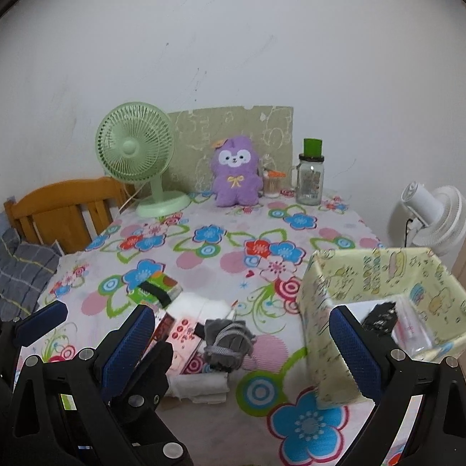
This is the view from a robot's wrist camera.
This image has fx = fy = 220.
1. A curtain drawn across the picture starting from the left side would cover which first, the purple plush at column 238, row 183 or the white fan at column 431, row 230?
The purple plush.
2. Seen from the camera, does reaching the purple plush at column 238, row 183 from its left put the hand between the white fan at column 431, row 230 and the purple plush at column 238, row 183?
No.
